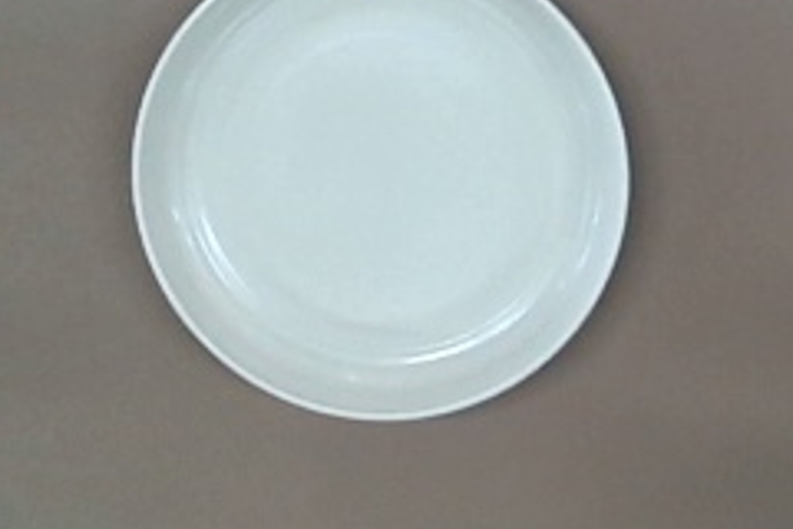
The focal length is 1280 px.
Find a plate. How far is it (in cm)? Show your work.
Position in the image: (378, 137)
Endpoints: (133, 176), (626, 176)
Span in pixels = 626 - 133 = 493 px
Real span ≈ 19.8 cm
Depth = focal length × real span / span in pixels = 1280 × 19.8 / 493 = 51.4 cm
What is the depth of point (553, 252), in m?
0.529
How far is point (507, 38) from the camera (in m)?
0.513
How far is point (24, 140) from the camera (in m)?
0.542
